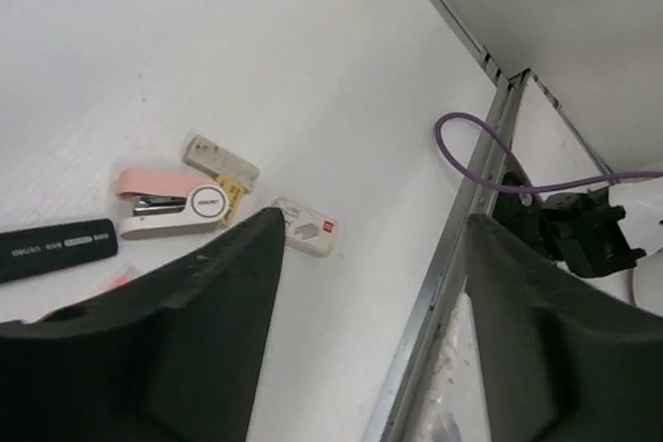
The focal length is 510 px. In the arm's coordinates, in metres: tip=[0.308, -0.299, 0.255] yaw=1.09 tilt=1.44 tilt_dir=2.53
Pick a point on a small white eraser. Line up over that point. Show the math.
Small white eraser: pixel (310, 232)
Spot straight below the gripper: (109, 327)
Gap right in the image ≈ 0.122 m
Gap up in the image ≈ 0.087 m
Image right, in the arm's axes = (cos(yaw), sin(yaw)) = (cos(1.09), sin(1.09)) = (0.462, 0.887)
Image up, in the arm's axes = (-sin(yaw), cos(yaw)) = (-0.887, 0.462)
Move = gap right × image right + gap up × image up = 0.122 × (0.462, 0.887) + 0.087 × (-0.887, 0.462) = (-0.021, 0.148) m
New position = tip + move = (0.308, -0.299) + (-0.021, 0.148) = (0.287, -0.151) m
Length of the move = √((-0.021)² + 0.148²) = 0.149 m
Already lined up (within 0.02 m)? 0.149 ≥ 0.02, so no
